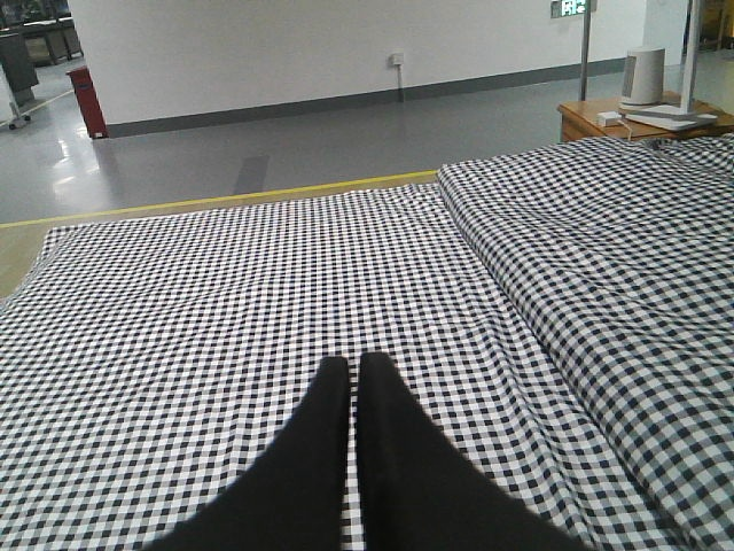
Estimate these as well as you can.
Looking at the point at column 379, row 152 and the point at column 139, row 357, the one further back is the point at column 379, row 152.
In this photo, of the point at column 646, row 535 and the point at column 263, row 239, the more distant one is the point at column 263, row 239.
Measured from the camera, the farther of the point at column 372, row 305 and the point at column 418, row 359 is the point at column 372, row 305.
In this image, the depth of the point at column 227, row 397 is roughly 0.809 m.
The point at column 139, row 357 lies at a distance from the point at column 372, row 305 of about 0.390 m.
